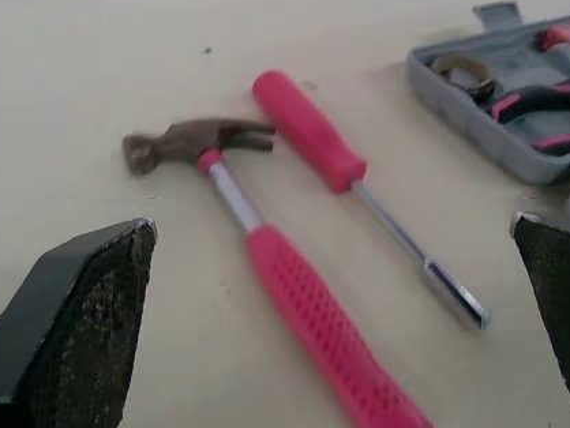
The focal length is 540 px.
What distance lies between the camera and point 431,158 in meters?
0.267

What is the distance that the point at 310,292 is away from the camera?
19.9 centimetres

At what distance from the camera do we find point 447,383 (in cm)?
18.7

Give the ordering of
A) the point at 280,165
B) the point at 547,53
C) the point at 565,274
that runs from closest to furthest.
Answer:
1. the point at 565,274
2. the point at 280,165
3. the point at 547,53

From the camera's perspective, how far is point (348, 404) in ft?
0.564

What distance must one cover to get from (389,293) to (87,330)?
0.155 metres

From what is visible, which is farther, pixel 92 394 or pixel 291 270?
pixel 291 270

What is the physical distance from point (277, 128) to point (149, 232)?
177 mm

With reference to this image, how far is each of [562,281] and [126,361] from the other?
7.2 centimetres

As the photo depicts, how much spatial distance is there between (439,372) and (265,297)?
0.067m

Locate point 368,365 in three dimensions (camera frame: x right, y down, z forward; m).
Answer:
(0.028, 0.050, 0.179)

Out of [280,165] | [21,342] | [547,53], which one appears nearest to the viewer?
[21,342]

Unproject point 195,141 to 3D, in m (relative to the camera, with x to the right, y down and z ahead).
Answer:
(-0.041, -0.034, 0.245)

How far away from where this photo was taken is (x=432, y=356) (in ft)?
0.636

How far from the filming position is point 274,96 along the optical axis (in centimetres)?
27.6

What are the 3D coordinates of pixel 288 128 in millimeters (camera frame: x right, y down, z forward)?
(2, -43, 267)

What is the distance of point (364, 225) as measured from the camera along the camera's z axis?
0.767 ft

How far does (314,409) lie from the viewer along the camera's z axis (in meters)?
0.174

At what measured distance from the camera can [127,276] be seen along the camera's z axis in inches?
3.55

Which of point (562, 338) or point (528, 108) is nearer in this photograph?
point (562, 338)

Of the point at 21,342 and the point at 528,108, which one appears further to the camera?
the point at 528,108

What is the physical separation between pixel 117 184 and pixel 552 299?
184mm
